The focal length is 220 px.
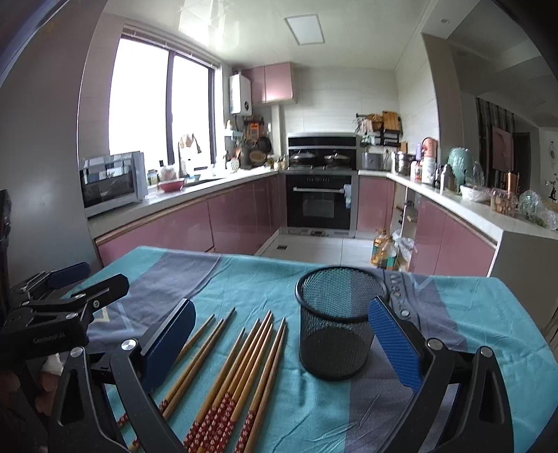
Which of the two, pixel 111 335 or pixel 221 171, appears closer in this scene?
pixel 111 335

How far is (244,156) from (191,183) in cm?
121.2

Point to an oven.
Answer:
(321,204)

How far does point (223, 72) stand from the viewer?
194.3 centimetres

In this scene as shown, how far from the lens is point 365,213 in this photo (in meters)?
2.349

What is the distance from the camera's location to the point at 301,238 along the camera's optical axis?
2.593 m

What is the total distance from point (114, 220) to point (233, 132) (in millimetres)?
2070

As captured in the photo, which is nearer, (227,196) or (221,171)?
(227,196)

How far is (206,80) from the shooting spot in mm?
1920

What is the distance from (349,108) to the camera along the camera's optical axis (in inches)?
94.42

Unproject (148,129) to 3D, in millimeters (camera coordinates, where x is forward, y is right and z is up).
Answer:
(1348, -1096, 923)

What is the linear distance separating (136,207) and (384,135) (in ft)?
9.387

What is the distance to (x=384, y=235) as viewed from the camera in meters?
1.778

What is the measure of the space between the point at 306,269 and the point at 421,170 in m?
1.717

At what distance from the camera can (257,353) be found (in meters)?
0.233

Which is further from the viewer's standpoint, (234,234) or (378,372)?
(234,234)

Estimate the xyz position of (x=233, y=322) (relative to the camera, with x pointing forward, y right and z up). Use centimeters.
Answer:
(29.2, -6.9, -11.9)

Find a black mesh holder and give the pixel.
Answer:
(337, 321)

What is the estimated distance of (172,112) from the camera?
5.175 feet
